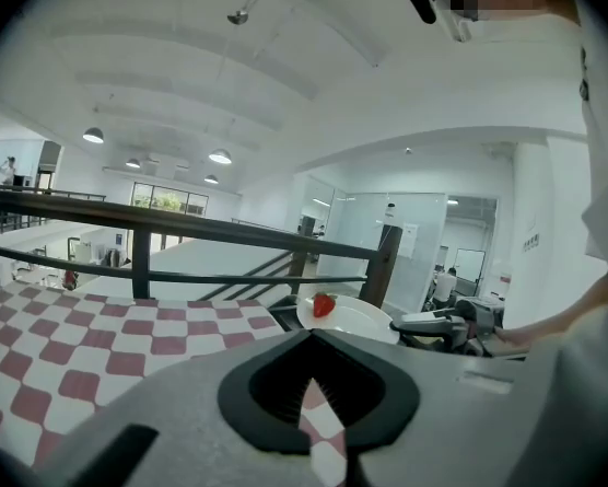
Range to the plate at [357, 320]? 0.246 metres
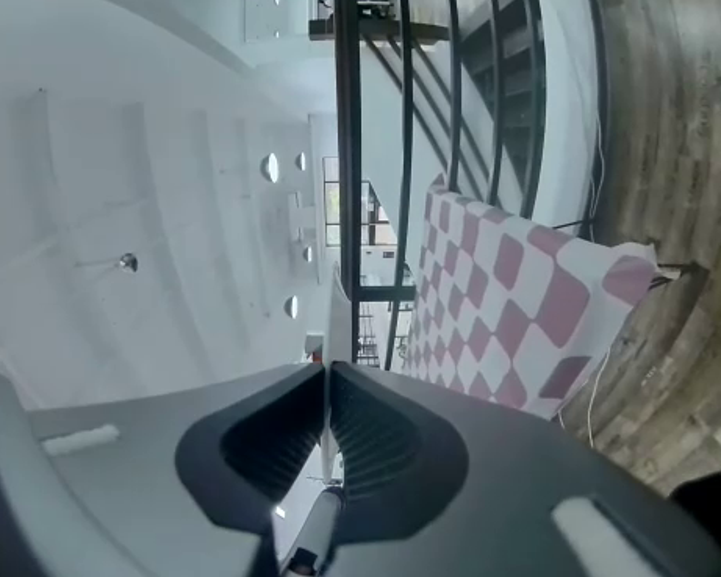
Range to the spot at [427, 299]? 0.824 metres
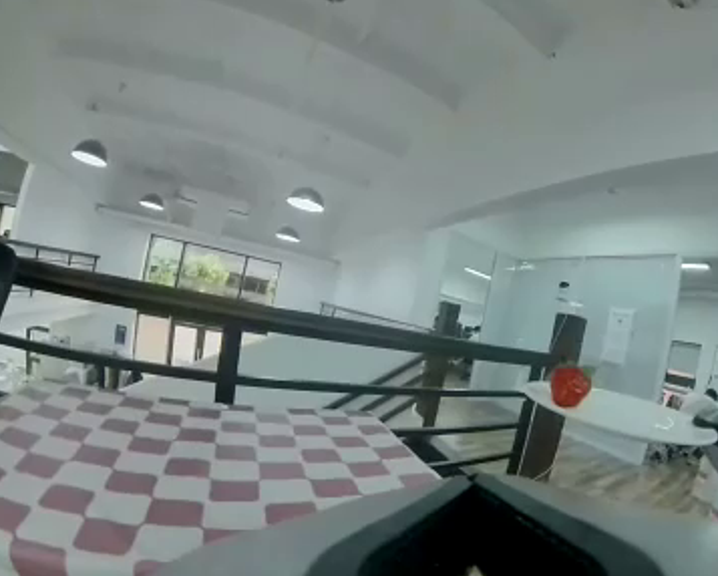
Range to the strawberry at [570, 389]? 0.186 metres
